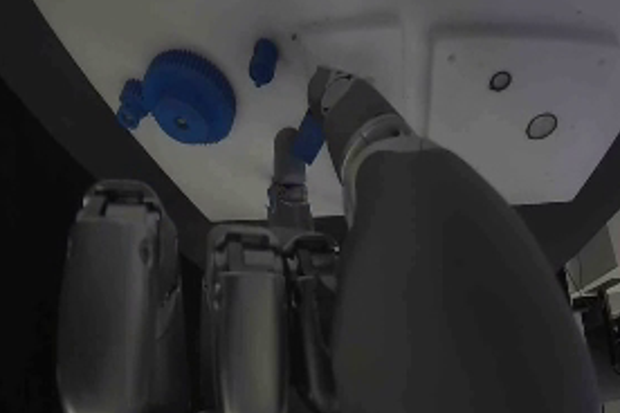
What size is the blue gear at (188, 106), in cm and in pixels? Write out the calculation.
Physical size ≈ 4.8 cm
Edges: (188, 50), (188, 142)
Size in the image = 142 - 50 = 92 px
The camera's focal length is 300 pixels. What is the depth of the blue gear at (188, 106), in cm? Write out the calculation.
Distance from the camera = focal length * physical size / size in the image = 300 * 4.8 / 92 = 15.7 cm
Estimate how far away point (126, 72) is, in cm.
15.9
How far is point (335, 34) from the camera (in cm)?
14.0
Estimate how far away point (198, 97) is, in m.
0.16
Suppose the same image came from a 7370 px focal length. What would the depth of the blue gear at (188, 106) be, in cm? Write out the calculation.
Distance from the camera = focal length * physical size / size in the image = 7370 * 4.8 / 92 = 384.5 cm
